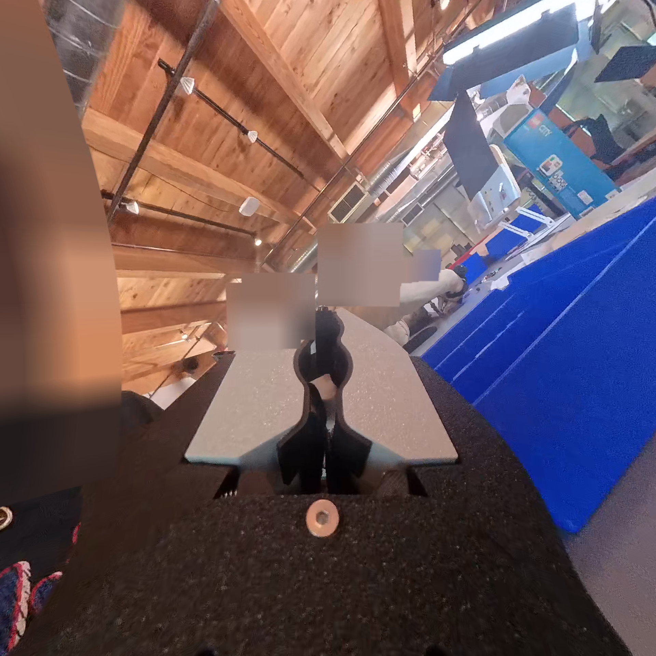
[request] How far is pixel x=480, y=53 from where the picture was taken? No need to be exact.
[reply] 60 cm
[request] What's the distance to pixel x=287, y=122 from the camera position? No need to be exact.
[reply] 331 cm
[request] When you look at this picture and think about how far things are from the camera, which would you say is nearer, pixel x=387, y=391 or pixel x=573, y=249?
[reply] pixel x=387, y=391
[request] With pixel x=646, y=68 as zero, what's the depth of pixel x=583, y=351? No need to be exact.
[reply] -152 cm
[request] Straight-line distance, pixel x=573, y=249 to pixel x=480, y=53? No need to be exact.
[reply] 58 cm
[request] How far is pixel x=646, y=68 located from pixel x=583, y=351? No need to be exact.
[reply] 286 cm
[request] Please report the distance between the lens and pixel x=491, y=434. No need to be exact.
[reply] 7 cm
